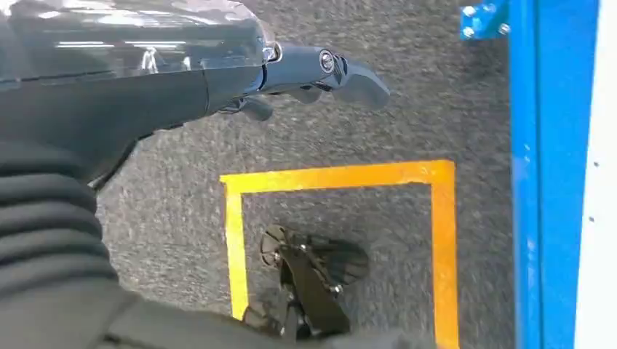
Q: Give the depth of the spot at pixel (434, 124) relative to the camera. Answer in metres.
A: The camera is 0.301 m from the spot at pixel (434, 124).
